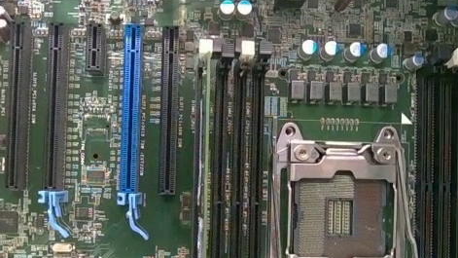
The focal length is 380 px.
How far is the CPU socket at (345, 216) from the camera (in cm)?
21.1
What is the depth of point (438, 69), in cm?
20.3
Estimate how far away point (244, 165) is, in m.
0.212
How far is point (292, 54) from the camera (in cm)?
21.5
